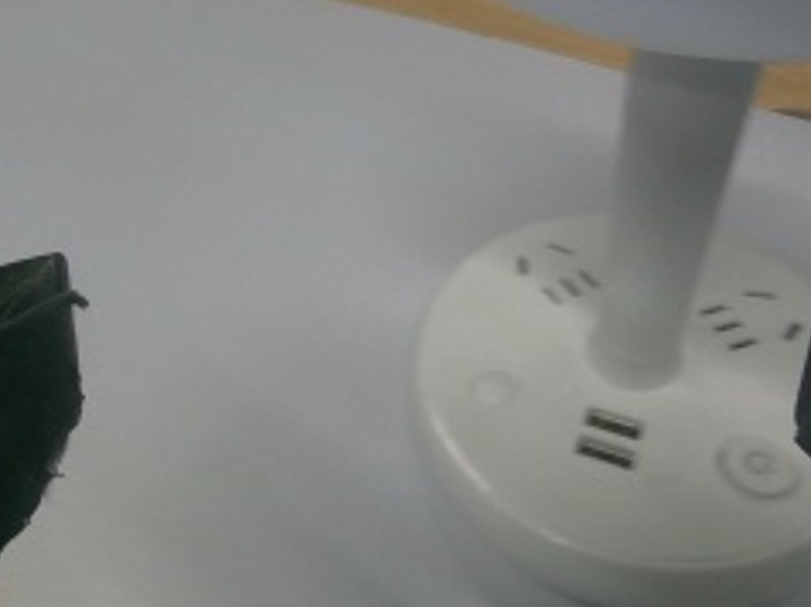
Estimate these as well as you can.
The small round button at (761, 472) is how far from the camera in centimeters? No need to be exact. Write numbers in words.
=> seventeen centimetres
